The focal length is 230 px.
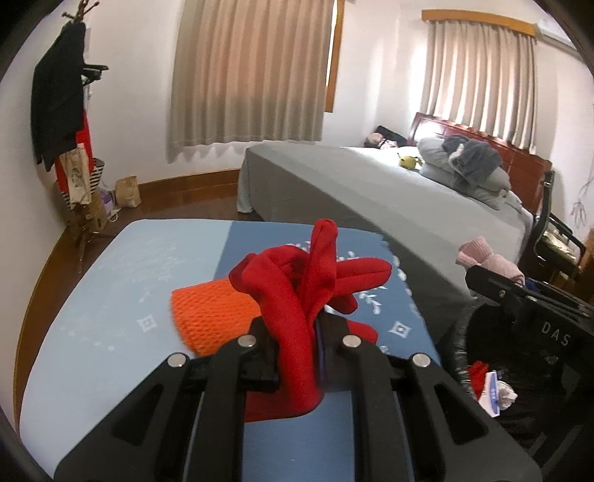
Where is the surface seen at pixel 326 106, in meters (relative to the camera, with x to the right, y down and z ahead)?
(0.305, -1.532, 2.214)

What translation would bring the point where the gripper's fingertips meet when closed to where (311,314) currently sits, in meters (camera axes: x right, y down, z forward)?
(0.005, -0.006, -0.041)

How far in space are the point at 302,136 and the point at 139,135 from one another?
5.203ft

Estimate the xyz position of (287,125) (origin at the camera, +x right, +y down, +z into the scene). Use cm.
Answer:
(-11.4, -115.1, 201.7)

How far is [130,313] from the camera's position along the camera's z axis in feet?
0.794

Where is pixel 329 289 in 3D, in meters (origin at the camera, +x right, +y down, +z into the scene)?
(0.013, 0.020, 0.097)

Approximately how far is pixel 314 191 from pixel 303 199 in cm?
9.9

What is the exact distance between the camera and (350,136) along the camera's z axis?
2.596m

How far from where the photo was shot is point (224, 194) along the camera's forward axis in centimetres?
202.3

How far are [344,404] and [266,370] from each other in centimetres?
18.3

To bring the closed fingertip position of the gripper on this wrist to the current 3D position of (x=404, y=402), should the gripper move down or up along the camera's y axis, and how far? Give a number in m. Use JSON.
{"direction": "down", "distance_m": 0.017}

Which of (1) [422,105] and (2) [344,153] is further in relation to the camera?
(1) [422,105]

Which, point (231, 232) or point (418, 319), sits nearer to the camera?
point (418, 319)

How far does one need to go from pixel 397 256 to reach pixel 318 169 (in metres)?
0.643

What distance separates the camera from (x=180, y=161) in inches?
69.63

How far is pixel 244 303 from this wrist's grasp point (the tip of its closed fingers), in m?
0.147

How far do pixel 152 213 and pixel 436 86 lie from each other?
3233 millimetres

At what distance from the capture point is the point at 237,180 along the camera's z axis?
6.980 ft

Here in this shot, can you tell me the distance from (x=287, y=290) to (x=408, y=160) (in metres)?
1.881

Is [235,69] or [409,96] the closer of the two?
[235,69]

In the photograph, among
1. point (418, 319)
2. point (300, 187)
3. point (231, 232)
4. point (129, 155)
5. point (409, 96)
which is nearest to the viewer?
point (418, 319)

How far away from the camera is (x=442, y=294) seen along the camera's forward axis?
1.667 feet

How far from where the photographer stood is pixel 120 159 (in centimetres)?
141.7

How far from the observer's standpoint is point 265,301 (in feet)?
0.280

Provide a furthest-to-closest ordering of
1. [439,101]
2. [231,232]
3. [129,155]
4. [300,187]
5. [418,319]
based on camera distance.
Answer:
[439,101] > [129,155] > [300,187] > [231,232] > [418,319]

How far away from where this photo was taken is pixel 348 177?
1.039m

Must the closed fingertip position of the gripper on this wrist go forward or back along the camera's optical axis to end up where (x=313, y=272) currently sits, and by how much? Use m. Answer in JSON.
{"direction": "back", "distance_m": 0.035}
